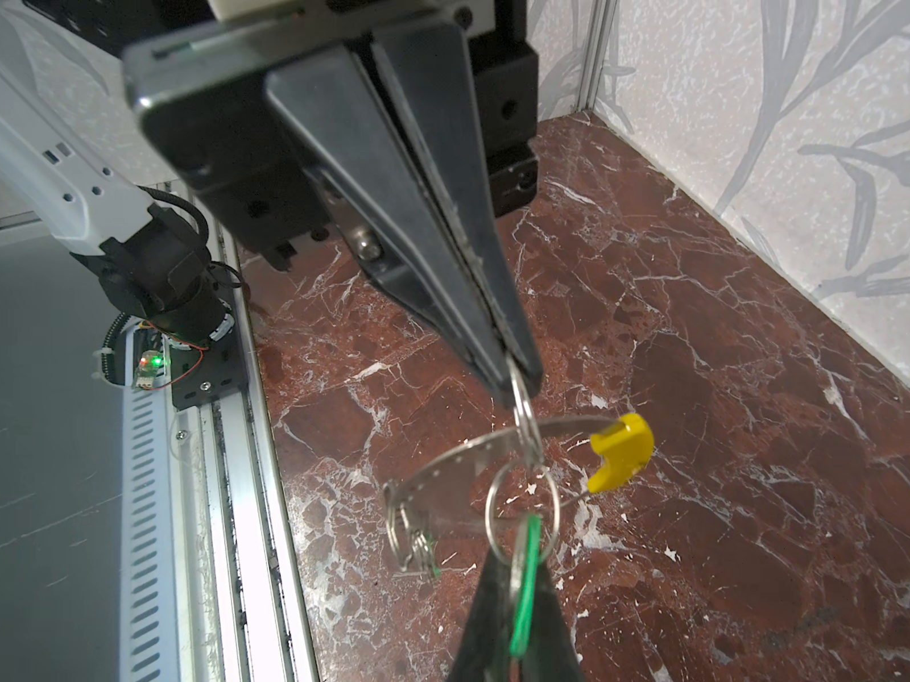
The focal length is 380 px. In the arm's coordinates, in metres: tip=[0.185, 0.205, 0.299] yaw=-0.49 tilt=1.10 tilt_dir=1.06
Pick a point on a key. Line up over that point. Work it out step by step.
Key: pixel (527, 567)
Spot straight below the gripper: (488, 620)
Error right in the picture ≈ 0.004 m
Error up in the picture ≈ -0.003 m
Picture right, in the arm's axes = (cos(yaw), sin(yaw)) = (cos(-0.49), sin(-0.49)) = (0.882, -0.471)
Picture up, in the arm's axes = (-sin(yaw), cos(yaw)) = (0.471, 0.882)
Move = error right × picture right + error up × picture up = 0.004 × (0.882, -0.471) + (-0.003) × (0.471, 0.882) = (0.002, -0.005) m
New position = tip + move = (0.185, 0.205) + (0.002, -0.005) = (0.187, 0.200) m
Length of the move = √(0.002² + (-0.005)²) = 0.005 m
Lined up already (within 0.02 m)? 0.005 < 0.02, so yes
